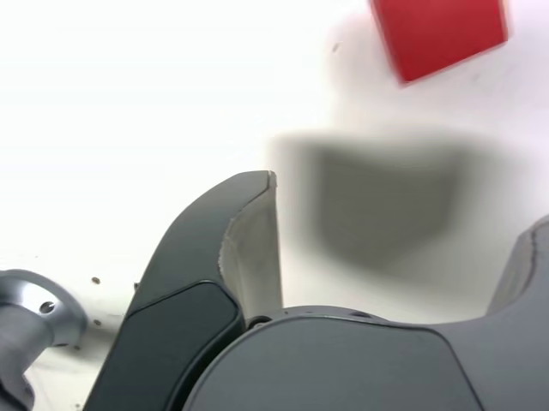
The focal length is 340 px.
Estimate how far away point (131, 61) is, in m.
0.199
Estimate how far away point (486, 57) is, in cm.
16.1
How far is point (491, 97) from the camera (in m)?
0.170
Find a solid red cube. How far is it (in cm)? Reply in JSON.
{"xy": [430, 34], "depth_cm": 12.7}
